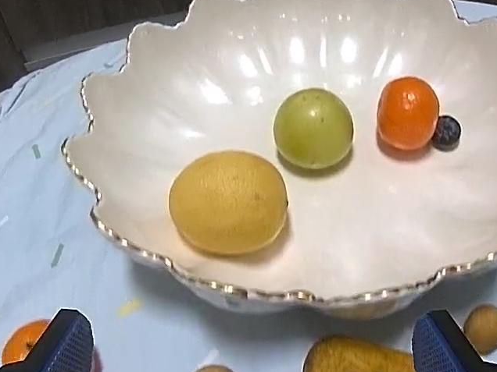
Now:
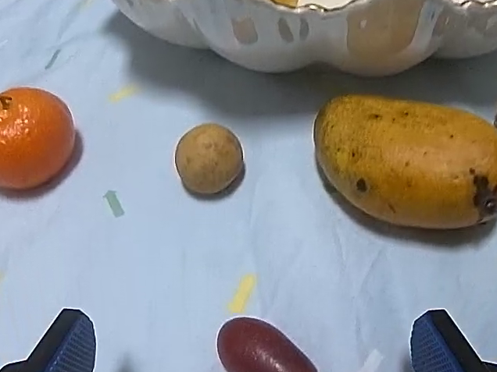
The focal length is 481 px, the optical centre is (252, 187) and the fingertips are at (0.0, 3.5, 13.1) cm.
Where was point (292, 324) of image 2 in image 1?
out of view
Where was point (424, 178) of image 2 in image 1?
out of view
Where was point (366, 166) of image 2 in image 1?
out of view
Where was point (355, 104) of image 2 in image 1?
[337, 358]
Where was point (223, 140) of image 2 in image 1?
out of view
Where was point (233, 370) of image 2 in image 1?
out of view
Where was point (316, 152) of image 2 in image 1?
out of view
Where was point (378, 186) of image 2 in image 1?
out of view
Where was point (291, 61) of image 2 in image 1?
[282, 313]
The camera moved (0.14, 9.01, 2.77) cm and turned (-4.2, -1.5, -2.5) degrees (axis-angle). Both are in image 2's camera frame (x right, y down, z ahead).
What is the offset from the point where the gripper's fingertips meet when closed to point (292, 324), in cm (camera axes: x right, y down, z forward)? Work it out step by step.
Match in image 1: out of view, so can't triangulate
Estimated depth ~ 14.5 cm
Right of the camera ~ 1.2 cm
Down from the camera ~ 4.3 cm
From the fingertips = (right, down, depth) - fingertips = (1.2, 4.3, 14.5) - (0.0, 3.5, 13.1) = (1.2, 0.8, 1.4) cm
Between the fingers? maybe
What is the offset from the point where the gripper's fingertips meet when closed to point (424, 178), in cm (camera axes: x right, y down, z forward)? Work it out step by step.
Match in image 1: out of view, so can't triangulate
Estimated depth ~ 14.0 cm
Right of the camera ~ 5.3 cm
Down from the camera ~ -0.3 cm
From the fingertips = (right, down, depth) - fingertips = (5.3, -0.3, 14.0) - (0.0, 3.5, 13.1) = (5.3, -3.8, 0.9) cm
Between the fingers? no
